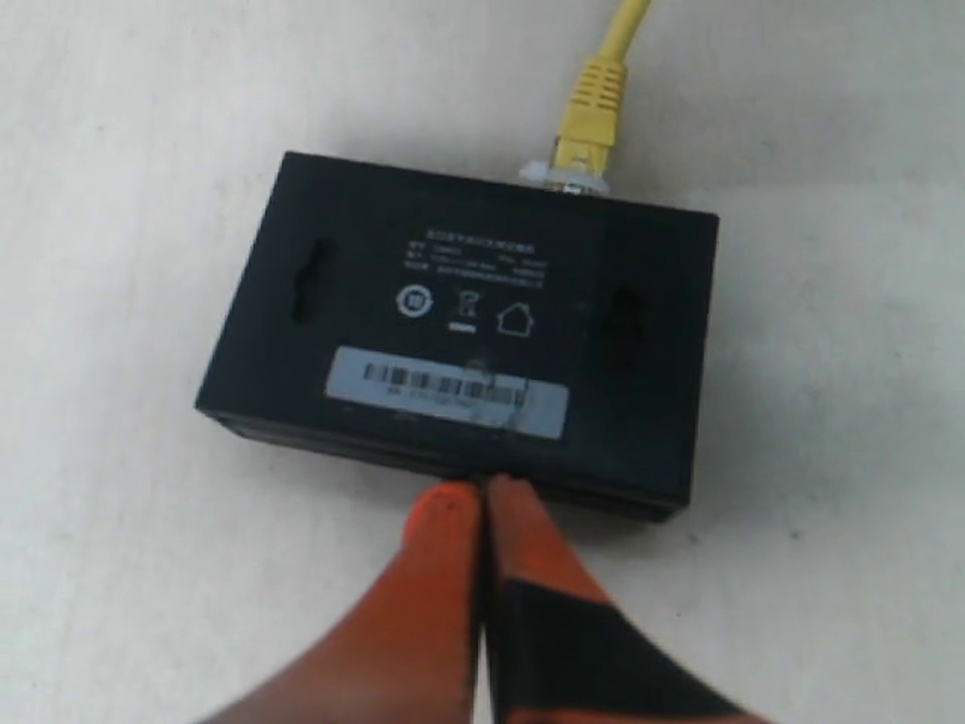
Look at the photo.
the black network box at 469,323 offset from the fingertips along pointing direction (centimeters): 1.7
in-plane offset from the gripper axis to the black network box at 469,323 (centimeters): left 0.3, up 2.8
